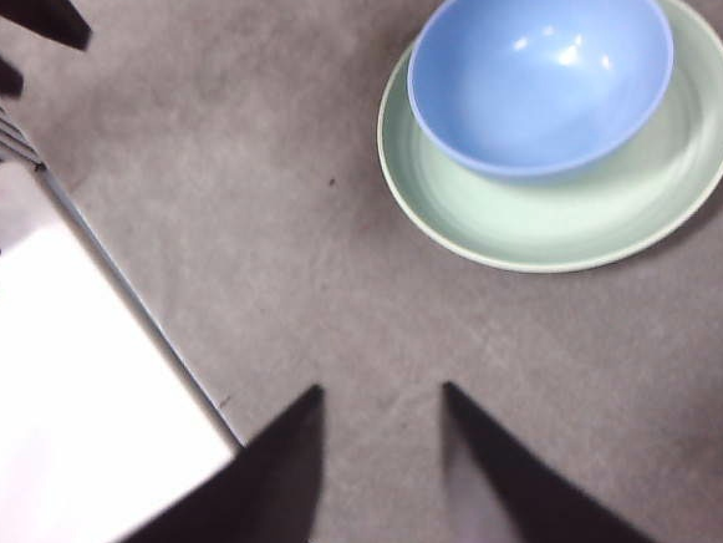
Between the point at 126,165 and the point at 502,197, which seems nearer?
the point at 502,197

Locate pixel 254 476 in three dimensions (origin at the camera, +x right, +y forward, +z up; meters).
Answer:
(-0.016, 0.084, -0.030)

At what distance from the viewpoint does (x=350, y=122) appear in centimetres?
38.8

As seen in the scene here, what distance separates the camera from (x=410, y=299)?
0.336 metres

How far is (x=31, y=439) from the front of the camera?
1.245 feet

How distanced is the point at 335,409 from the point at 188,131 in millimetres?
239

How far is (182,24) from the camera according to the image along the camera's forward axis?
463 mm

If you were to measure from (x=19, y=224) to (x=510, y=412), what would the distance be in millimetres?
389

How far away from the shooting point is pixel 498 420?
29.9cm

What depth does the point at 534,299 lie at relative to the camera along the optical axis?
31.3 centimetres

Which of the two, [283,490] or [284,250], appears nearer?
[283,490]

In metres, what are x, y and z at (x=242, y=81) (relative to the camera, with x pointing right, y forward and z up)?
(-0.090, 0.426, 0.143)

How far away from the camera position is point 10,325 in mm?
414

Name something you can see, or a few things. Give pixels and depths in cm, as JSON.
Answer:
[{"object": "plate", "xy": [569, 219], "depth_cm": 31.1}, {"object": "bowl", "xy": [540, 71], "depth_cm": 34.9}]

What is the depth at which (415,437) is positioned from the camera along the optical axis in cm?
31.0

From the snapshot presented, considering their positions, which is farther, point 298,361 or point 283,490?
point 298,361

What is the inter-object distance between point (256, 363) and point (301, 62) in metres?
0.221

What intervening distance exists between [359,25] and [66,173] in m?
0.254
